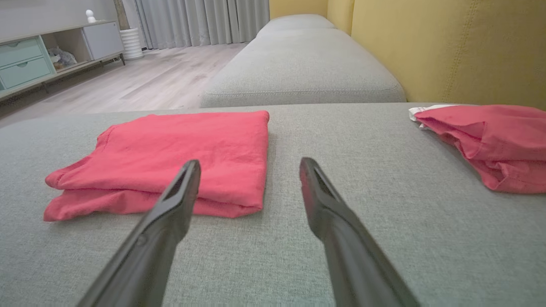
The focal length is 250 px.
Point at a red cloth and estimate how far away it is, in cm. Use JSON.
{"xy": [116, 181], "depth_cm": 23.3}
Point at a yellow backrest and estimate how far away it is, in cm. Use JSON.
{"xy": [460, 7], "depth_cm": 45.2}
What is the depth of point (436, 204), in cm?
21.1
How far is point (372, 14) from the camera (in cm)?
98.8
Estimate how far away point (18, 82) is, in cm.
171.3
